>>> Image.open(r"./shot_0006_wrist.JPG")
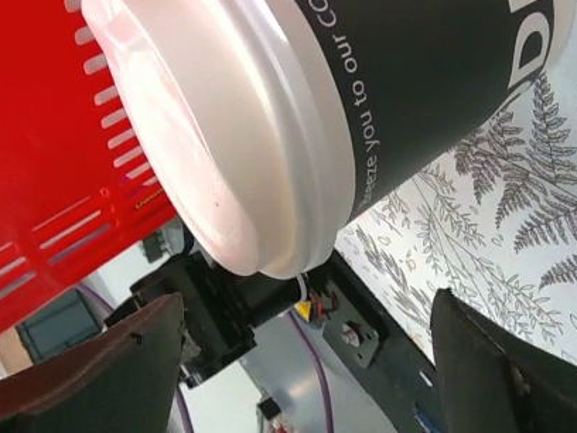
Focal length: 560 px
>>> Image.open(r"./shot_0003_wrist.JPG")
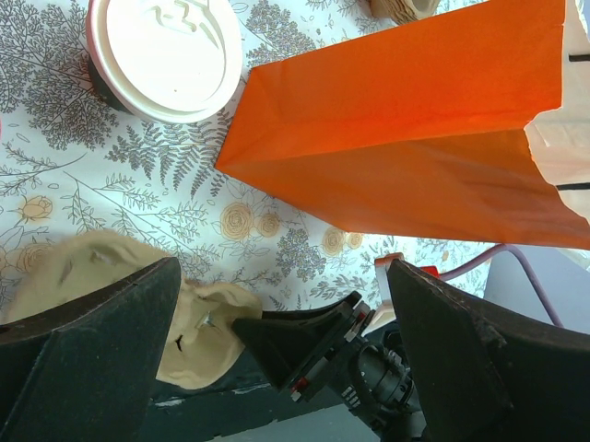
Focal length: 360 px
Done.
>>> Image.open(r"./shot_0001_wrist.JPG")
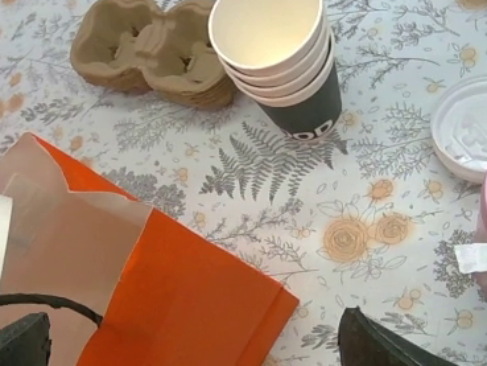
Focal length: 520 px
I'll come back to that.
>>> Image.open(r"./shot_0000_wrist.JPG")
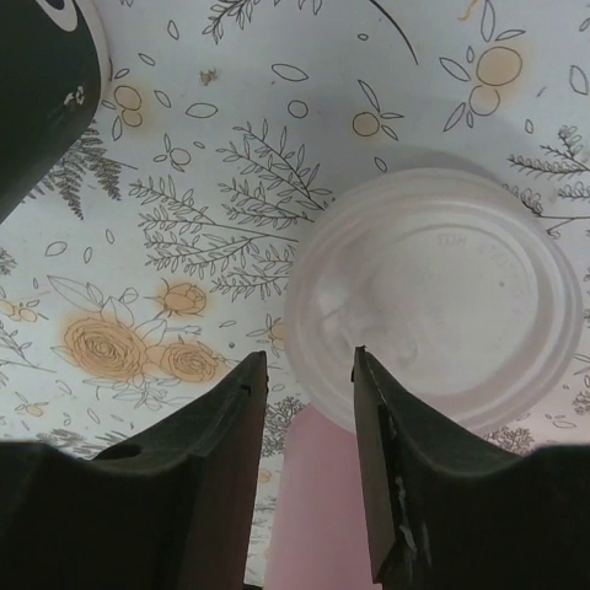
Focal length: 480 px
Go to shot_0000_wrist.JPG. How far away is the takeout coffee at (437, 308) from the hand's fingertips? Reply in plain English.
The takeout coffee at (437, 308) is located 4.7 centimetres from the end effector's fingertips.
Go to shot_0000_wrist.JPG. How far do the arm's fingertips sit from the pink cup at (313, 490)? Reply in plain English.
The distance separating the pink cup at (313, 490) from the fingertips is 8.3 centimetres.
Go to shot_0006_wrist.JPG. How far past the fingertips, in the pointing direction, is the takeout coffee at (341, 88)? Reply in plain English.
Only counting the approach direction, the takeout coffee at (341, 88) is forward of the fingertip plane by 1.1 centimetres.
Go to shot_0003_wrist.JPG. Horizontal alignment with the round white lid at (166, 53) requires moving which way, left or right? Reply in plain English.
Relative to the end effector, the round white lid at (166, 53) falls on the left.
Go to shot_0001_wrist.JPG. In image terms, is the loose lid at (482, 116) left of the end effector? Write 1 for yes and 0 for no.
0
